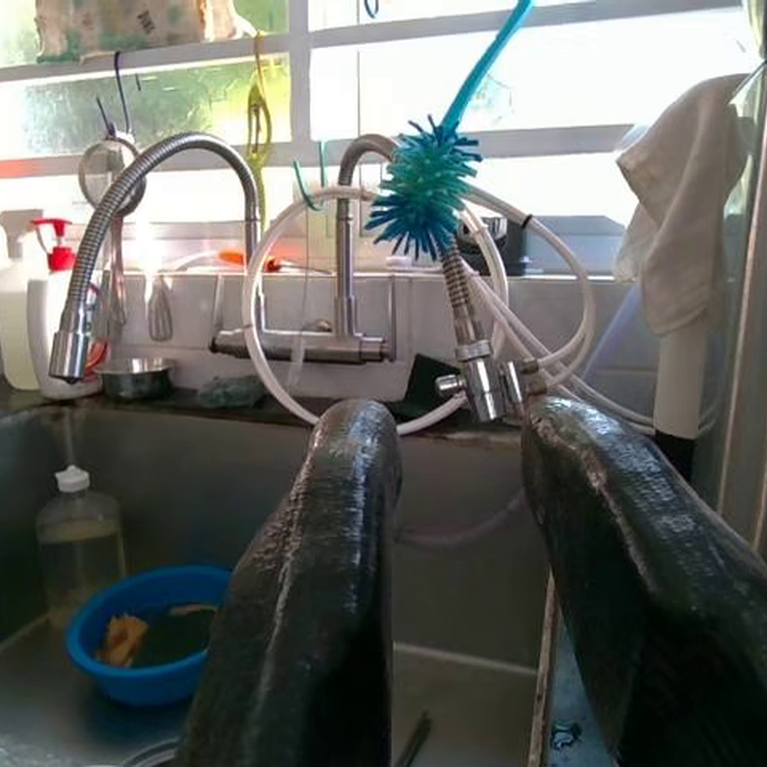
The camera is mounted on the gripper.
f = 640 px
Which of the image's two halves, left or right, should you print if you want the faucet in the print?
left
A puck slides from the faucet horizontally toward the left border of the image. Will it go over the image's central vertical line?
no
